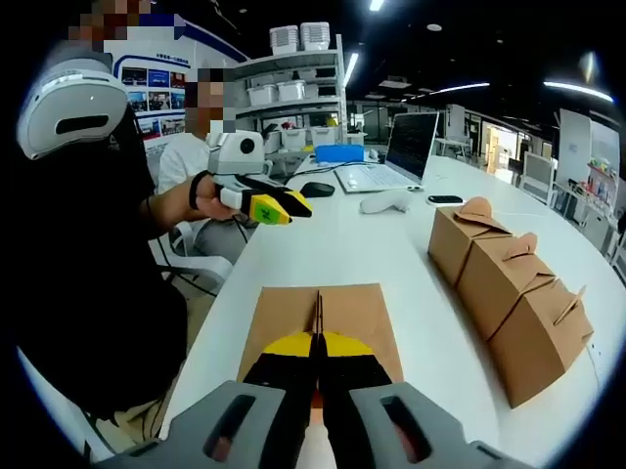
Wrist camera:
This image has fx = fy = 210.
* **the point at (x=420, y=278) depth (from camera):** 10.4 inches
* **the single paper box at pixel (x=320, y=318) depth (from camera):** 5.1 inches
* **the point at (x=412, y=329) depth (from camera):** 7.7 inches
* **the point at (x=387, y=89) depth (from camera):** 173.6 inches
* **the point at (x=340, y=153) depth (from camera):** 40.9 inches
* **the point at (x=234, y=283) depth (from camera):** 11.2 inches
